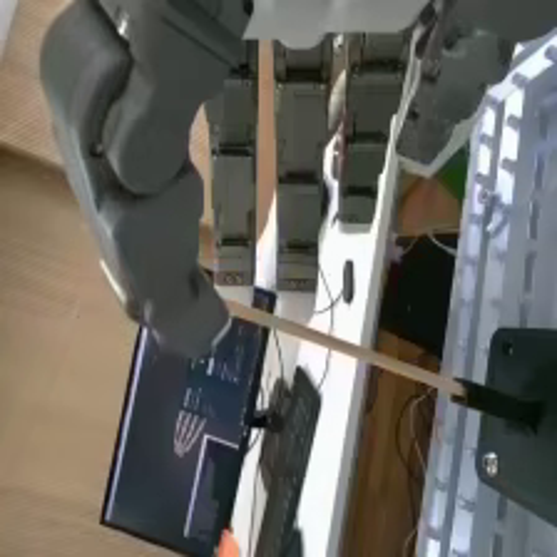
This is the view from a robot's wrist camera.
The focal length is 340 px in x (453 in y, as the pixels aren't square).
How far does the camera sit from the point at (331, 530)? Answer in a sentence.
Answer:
I'd say 51.5 cm.
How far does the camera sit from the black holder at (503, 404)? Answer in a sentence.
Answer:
I'd say 17.0 cm.
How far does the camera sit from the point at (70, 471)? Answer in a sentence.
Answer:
I'd say 227.8 cm.
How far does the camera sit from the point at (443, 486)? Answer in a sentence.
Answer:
I'd say 23.9 cm.
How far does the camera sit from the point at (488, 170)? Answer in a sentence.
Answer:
I'd say 26.2 cm.
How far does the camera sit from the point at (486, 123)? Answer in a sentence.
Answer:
I'd say 27.1 cm.
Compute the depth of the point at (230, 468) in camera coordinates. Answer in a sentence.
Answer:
That's 86.2 cm.
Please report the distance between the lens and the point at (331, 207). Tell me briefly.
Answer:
84.0 cm from the camera.
